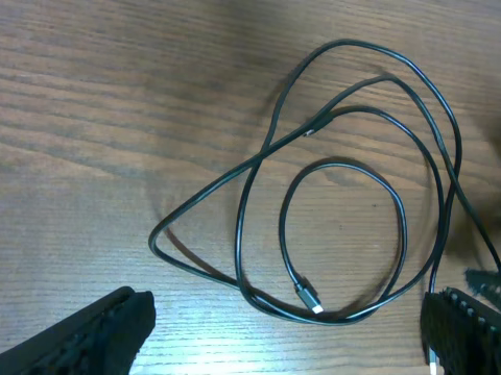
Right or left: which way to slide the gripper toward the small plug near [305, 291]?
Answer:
right
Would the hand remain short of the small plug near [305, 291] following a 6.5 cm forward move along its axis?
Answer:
yes
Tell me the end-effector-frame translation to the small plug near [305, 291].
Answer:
right: 1.2 cm, down: 12.6 cm, forward: 14.2 cm
